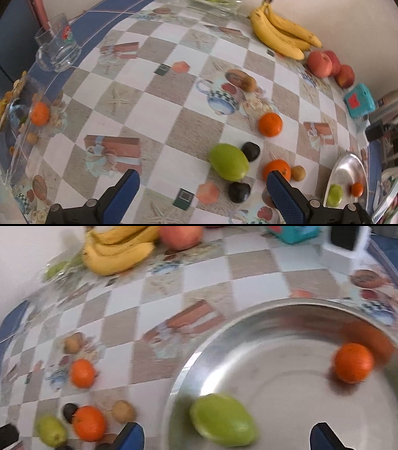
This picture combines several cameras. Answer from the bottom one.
I'd like to know the width of the green mango near (x=223, y=420). Round it. Use a full sentence.
=> A gripper closing on the green mango near (x=223, y=420) needs an opening of about 0.04 m.
How much does the green mango near (x=223, y=420) measure along its longest side? Round it. Use a full sentence.
=> In the real world, the longest dimension of the green mango near (x=223, y=420) is about 0.06 m.
Give me the range from the camera to the green mango near (x=223, y=420). Round it. Use a full sentence.
=> The range from the camera to the green mango near (x=223, y=420) is 0.16 m.
